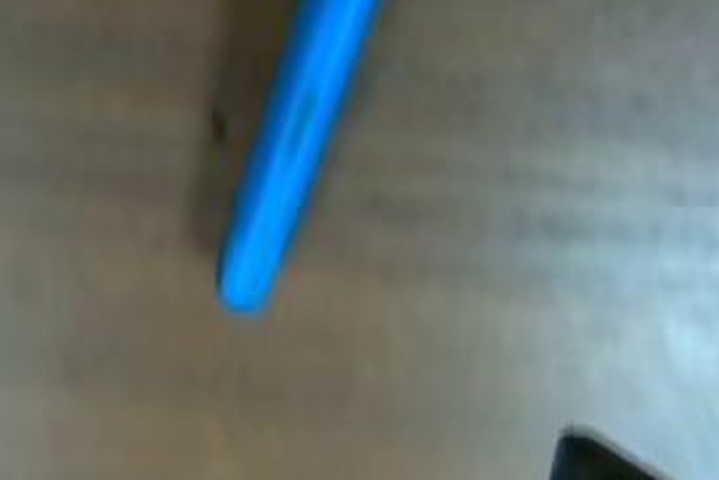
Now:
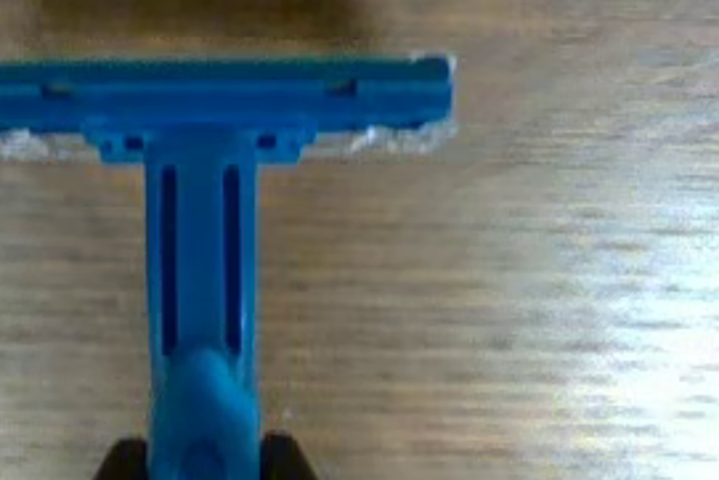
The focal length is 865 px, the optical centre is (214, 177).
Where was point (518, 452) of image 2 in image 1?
[594, 97]
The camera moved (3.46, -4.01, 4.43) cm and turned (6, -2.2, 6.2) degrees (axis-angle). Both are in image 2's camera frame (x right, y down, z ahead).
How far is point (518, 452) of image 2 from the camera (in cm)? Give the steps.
Same point in image 1: (594, 97)
Lens distortion: small
With the camera's turn undone = (594, 97) rotated by (-6, 2.2, -6.2) degrees = (625, 144)
Disparity in y = 144 - 452 = -308 px
Pixels from centre = 144 - 177 = -33 px
Depth = (focal length * move down - pixels from centre * move ahead) / disparity = (865 * (-4.01) - (-33) * 4.43) / (-308) = (-3468.65 - (-146.19)) / (-308) = -3322.46 / (-308) = 10.8 cm
